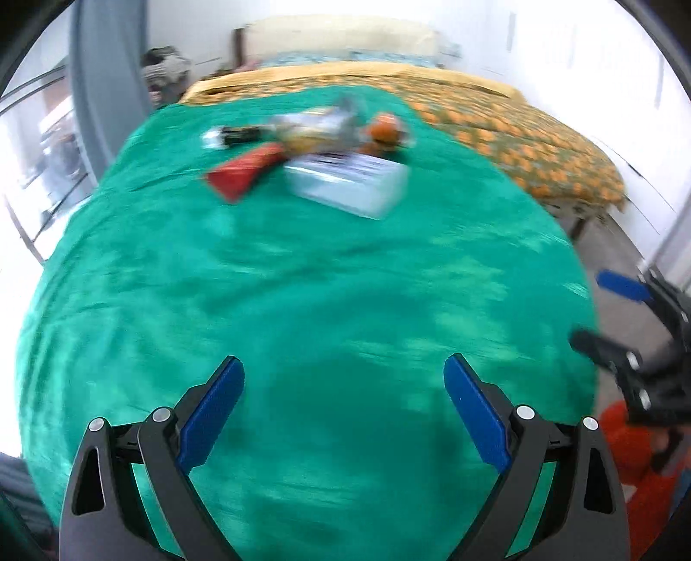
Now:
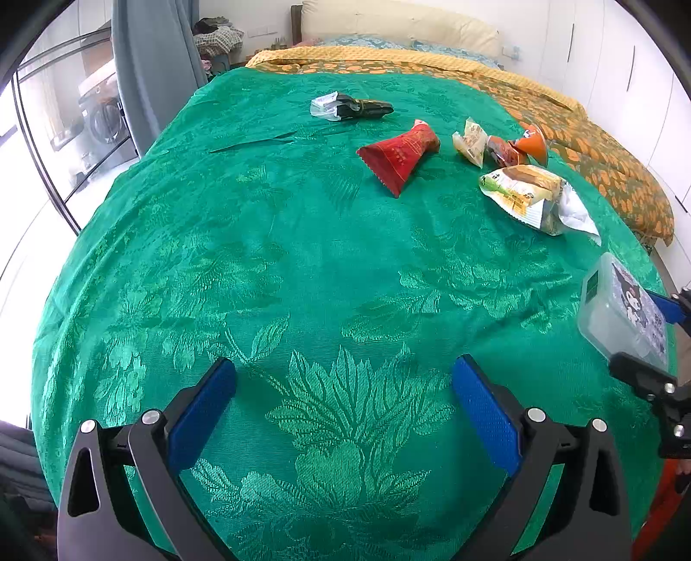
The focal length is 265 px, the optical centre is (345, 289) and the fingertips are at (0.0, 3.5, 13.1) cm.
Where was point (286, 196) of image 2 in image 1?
[166, 218]
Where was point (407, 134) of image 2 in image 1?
[250, 153]
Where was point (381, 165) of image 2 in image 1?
[224, 182]
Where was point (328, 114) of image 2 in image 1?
[217, 145]
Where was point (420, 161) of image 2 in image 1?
[264, 171]
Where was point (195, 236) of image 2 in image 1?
[112, 253]
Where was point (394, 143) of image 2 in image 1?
[236, 163]
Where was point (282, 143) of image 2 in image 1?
[180, 175]
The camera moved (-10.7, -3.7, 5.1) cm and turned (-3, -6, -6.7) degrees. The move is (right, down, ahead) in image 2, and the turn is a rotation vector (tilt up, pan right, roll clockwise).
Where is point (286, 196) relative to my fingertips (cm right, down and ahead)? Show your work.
In image 1: (166, 218)
Lens distortion: too large to triangulate
Depth by eye ≈ 18.2 cm
Right of the camera ≈ -4.2 cm
Down from the camera ≈ -6.7 cm
From the fingertips = (right, down, depth) − fingertips = (-4.2, -6.7, 18.2) − (0.0, 3.5, 13.1) = (-4.2, -10.2, 5.1) cm
Between the fingers? no
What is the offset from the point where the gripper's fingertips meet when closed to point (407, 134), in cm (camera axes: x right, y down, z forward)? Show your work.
In image 1: (250, 153)
Lens distortion: too large to triangulate
Depth by eye ≈ 19.3 cm
Right of the camera ≈ 5.2 cm
Down from the camera ≈ -13.1 cm
From the fingertips = (right, down, depth) − fingertips = (5.2, -13.1, 19.3) − (0.0, 3.5, 13.1) = (5.2, -16.6, 6.2) cm
Between the fingers? no
